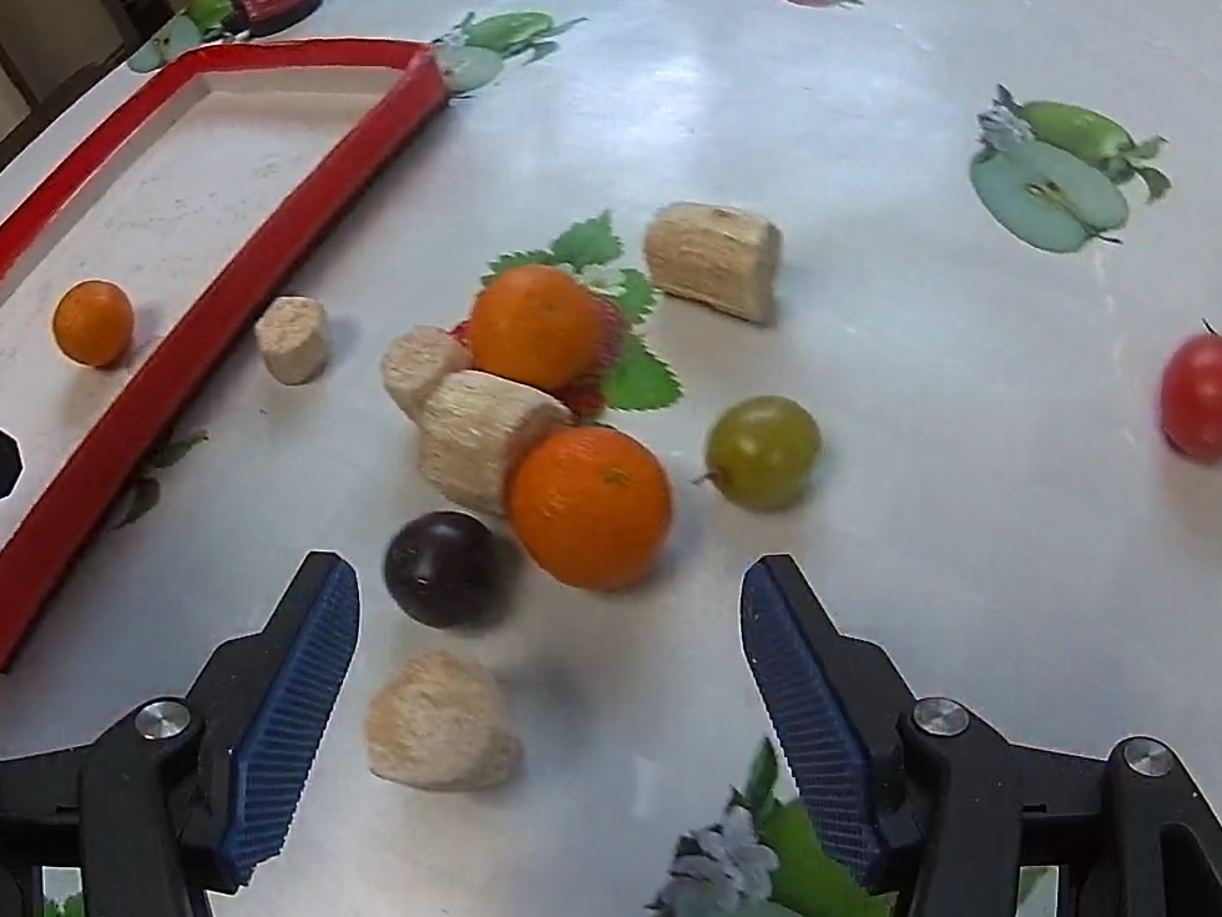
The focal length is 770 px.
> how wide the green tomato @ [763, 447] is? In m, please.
Roughly 0.025 m.
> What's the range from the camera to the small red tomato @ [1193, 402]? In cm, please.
About 14.0 cm.
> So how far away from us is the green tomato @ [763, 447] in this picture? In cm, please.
Maybe 16.7 cm.
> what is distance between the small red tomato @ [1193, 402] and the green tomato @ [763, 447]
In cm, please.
Approximately 11.6 cm.
